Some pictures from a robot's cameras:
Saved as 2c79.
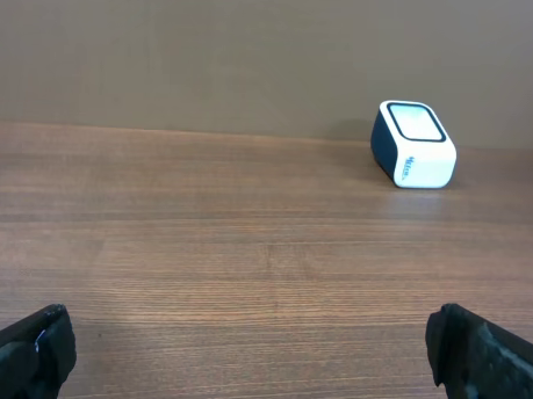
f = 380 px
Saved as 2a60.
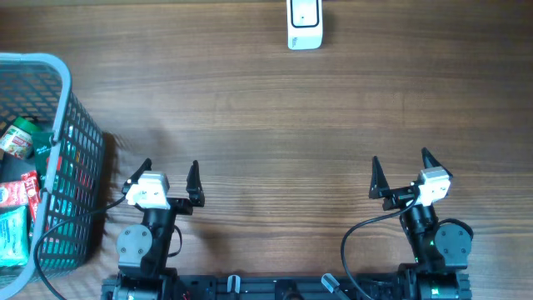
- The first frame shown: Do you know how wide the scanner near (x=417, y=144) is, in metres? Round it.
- 0.12 meters
